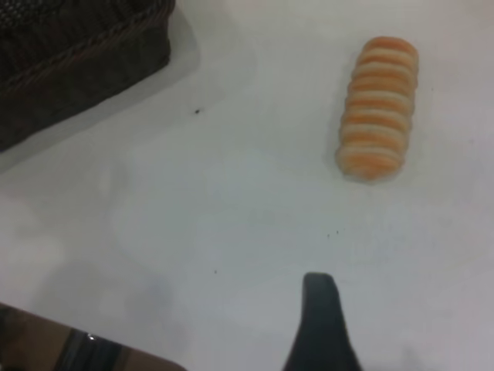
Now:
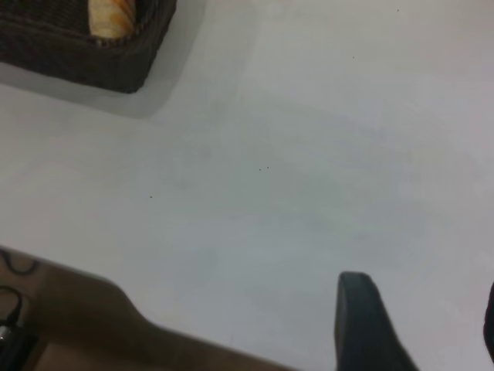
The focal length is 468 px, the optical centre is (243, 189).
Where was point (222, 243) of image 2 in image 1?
[292, 321]
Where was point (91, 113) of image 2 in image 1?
[151, 179]
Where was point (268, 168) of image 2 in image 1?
[337, 232]
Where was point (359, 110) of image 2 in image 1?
[440, 155]
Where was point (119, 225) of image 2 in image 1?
[185, 303]
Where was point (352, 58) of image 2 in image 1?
[429, 91]
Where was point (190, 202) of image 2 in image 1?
[255, 275]
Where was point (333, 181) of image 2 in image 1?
[413, 244]
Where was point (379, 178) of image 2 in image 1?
[467, 240]
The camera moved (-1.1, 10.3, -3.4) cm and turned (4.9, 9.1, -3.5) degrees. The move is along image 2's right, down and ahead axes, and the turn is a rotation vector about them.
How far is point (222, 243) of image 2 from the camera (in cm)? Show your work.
Match in image 1: (292, 321)
Lens distortion: small
Without the rotation = (292, 321) rotated by (-4.9, -9.1, 3.5) degrees = (208, 366)
Disparity in y = 366 - 243 = 123 px
Pixels from centre = 366 - 189 = 177 px
Depth = (focal length * move down - pixels from centre * move ahead) / disparity = (468 * 10.3 - 177 * (-3.4)) / 123 = (4820.4 - (-601.8)) / 123 = 5422.2 / 123 = 44.1 cm
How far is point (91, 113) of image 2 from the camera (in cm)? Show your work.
Match in image 1: (151, 179)
Lens distortion: small
Without the rotation = (151, 179) rotated by (-4.9, -9.1, 3.5) degrees = (70, 211)
Disparity in y = 211 - 113 = 98 px
Pixels from centre = 211 - 189 = 22 px
Depth = (focal length * move down - pixels from centre * move ahead) / disparity = (468 * 10.3 - 22 * (-3.4)) / 98 = (4820.4 - (-74.8)) / 98 = 4895.2 / 98 = 50.0 cm
